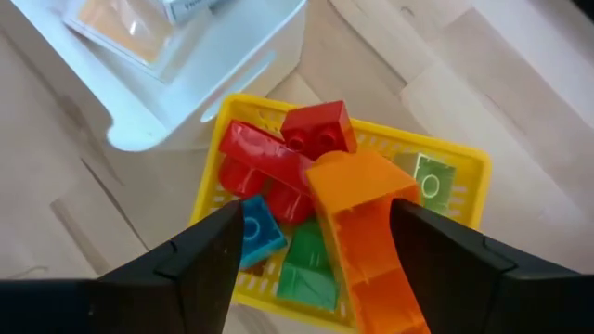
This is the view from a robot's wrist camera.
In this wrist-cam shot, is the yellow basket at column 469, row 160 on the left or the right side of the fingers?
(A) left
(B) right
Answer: B
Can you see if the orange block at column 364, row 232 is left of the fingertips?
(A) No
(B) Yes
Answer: A
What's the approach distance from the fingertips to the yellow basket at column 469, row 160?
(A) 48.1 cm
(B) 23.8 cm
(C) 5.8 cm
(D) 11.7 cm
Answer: C
